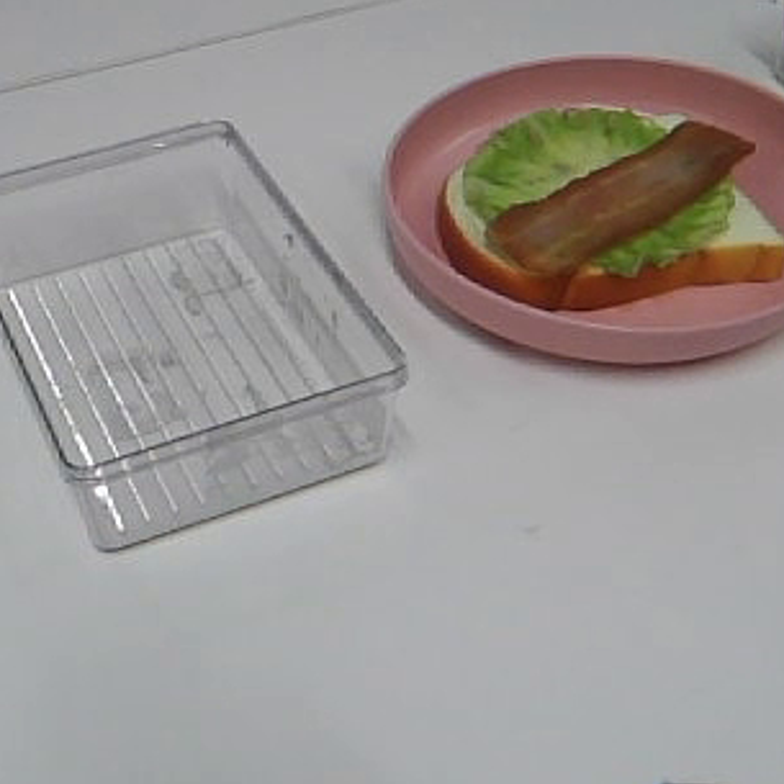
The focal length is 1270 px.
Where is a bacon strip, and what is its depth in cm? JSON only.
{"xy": [610, 206], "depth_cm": 54.4}
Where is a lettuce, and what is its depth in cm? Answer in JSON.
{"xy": [535, 155], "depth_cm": 58.4}
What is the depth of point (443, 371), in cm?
53.5
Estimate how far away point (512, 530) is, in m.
0.476
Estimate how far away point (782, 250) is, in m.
0.546
